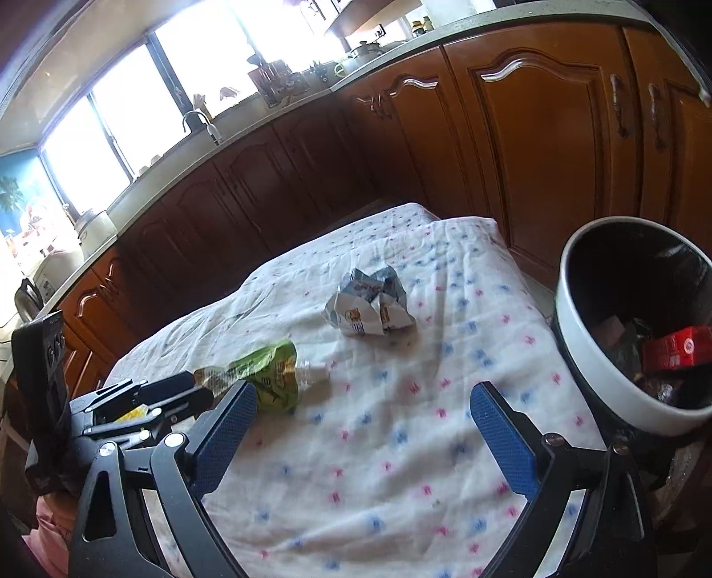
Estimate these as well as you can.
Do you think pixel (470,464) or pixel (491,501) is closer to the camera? Pixel (491,501).
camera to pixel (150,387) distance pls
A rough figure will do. 7 inches.
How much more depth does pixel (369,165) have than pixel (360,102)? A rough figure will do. 15 inches.
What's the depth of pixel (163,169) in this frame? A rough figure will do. 54 inches.
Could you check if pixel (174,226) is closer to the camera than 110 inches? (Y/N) Y.
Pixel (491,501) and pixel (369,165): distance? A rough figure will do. 58 inches.
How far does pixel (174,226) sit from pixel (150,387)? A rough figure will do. 53 inches.
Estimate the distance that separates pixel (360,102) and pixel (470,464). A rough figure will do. 49 inches.
